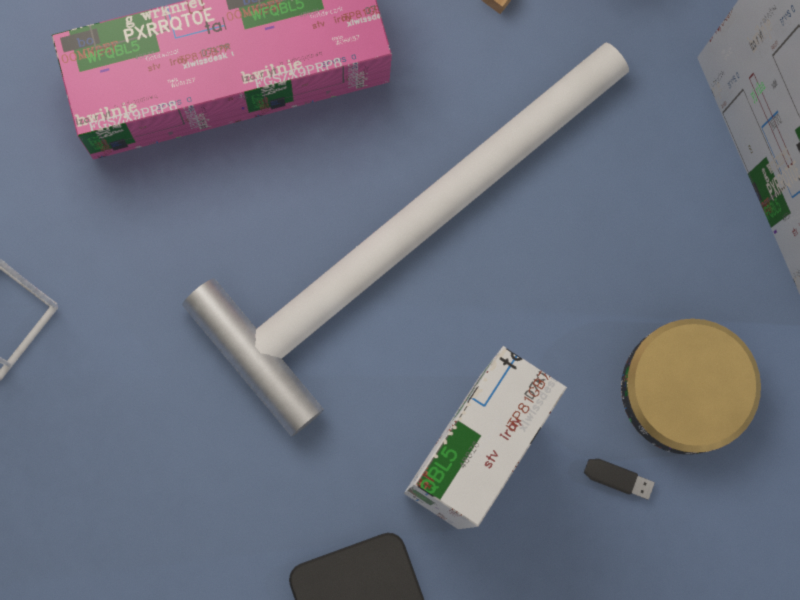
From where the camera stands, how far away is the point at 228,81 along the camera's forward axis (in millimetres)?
1080

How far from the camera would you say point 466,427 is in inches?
37.32

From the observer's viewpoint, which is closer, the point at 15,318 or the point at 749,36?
the point at 749,36

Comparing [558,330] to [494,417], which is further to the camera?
[558,330]

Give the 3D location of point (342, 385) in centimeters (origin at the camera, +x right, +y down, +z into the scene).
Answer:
(-3.7, 5.5, 112.3)

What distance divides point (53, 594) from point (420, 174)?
0.359 metres

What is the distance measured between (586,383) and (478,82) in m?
0.212

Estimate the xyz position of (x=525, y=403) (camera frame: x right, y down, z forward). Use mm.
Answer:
(69, 57, 951)

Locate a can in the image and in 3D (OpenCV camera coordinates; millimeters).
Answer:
[691,386], at (184, 55, 1095)

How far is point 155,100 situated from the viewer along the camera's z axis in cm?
107.7

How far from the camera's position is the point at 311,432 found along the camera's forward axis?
1.119 m

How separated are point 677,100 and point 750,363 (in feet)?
0.611

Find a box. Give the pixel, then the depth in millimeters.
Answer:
[214, 65], 1081 millimeters

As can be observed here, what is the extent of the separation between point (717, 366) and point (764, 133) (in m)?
0.149

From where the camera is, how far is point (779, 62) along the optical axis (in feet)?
3.312

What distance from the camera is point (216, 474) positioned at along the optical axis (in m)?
1.113

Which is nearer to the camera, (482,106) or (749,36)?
(749,36)

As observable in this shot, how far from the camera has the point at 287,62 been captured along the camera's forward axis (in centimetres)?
108.3

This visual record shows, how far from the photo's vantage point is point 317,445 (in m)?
1.117
